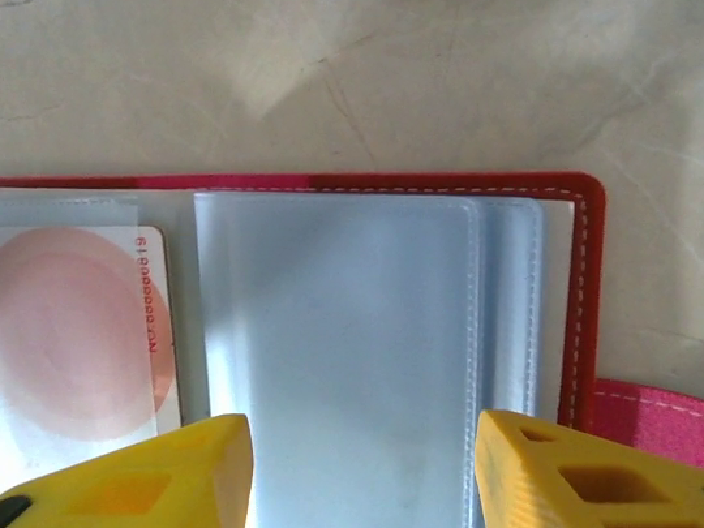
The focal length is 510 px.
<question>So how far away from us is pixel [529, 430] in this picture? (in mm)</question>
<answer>The z-distance from the camera to pixel [529, 430] is 82 millimetres.</answer>
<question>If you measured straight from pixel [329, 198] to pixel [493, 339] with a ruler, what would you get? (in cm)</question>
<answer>As the crow flies, pixel [329, 198] to pixel [493, 339] is 4.2 centimetres.</answer>
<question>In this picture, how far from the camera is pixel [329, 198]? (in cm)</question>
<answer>Pixel [329, 198] is at a depth of 10.2 centimetres.</answer>
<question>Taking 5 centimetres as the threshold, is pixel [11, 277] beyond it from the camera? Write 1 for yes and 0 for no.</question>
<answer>1</answer>
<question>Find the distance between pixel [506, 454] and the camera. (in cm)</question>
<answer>Pixel [506, 454] sits 7.8 centimetres from the camera.</answer>
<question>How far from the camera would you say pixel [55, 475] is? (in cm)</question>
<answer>Pixel [55, 475] is at a depth of 7.1 centimetres.</answer>
